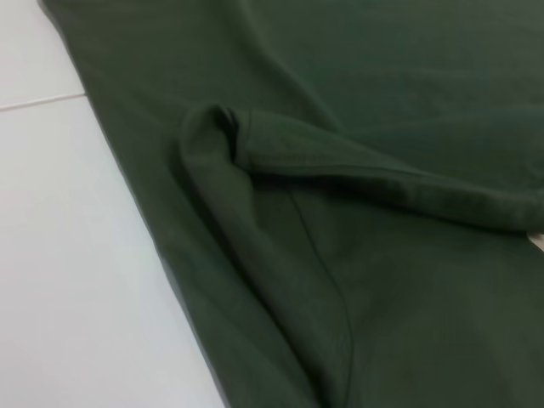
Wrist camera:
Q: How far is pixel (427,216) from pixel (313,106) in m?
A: 0.100 meters.
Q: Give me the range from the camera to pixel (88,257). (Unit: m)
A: 0.238 meters.
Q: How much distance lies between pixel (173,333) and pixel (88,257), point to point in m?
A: 0.054 meters.
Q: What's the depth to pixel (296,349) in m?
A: 0.224 meters.
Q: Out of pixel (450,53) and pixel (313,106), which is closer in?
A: Pixel (313,106).
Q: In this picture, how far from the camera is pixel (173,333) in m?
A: 0.222 meters.
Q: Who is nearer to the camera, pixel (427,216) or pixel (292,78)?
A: Pixel (427,216).
